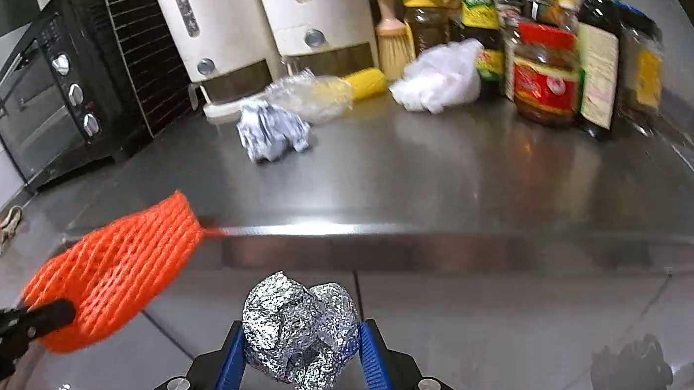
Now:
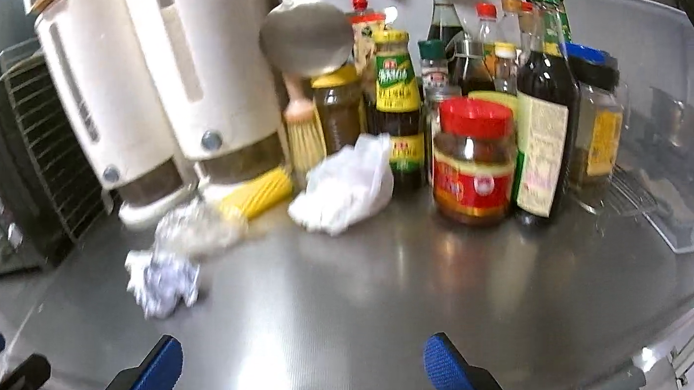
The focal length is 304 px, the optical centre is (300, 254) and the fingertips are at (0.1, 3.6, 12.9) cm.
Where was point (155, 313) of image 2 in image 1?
[264, 154]
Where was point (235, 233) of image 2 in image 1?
[339, 105]
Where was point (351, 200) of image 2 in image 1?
[449, 83]
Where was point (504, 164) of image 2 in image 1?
[571, 72]
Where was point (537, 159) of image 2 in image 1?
[596, 76]
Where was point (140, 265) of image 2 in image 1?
[254, 107]
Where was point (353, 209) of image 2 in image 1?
[450, 90]
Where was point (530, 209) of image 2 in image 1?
[592, 119]
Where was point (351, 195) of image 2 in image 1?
[449, 78]
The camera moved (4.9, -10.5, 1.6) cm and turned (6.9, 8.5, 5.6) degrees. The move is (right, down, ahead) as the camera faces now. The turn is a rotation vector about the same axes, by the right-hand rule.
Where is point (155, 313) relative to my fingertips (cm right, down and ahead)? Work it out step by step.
In image 1: (264, 154)
Lens distortion: too large to triangulate
Depth ≈ 25.6 cm
Right of the camera ≈ -13.5 cm
Down from the camera ≈ 5.5 cm
From the fingertips = (right, down, depth) − fingertips = (-13.5, 5.5, 25.6) − (0.1, 3.6, 12.9) = (-13.6, 1.9, 12.7) cm
Between the fingers? no
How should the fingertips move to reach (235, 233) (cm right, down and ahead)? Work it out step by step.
In image 1: (339, 105)
Lens distortion: too large to triangulate
Depth ≈ 31.5 cm
Right of the camera ≈ -6.9 cm
Down from the camera ≈ -2.2 cm
From the fingertips = (right, down, depth) − fingertips = (-6.9, -2.2, 31.5) − (0.1, 3.6, 12.9) = (-7.0, -5.8, 18.6) cm
Between the fingers? no
